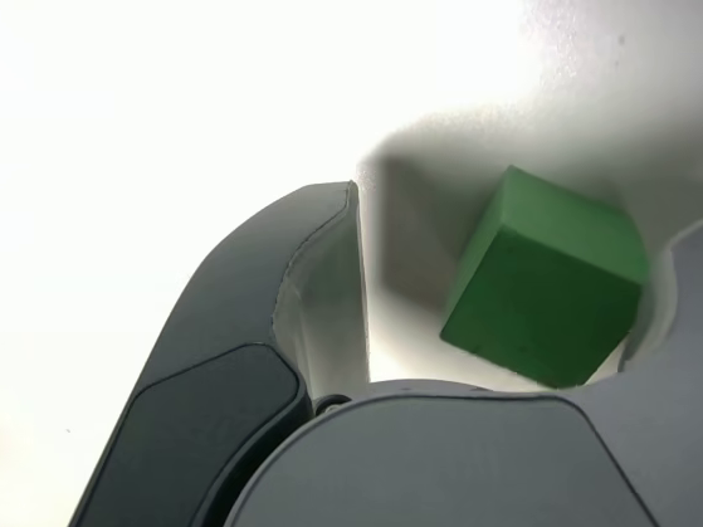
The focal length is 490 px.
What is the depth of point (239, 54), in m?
0.16
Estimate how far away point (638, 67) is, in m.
0.13
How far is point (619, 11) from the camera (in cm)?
12.1
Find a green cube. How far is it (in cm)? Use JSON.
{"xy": [545, 282], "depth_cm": 11.7}
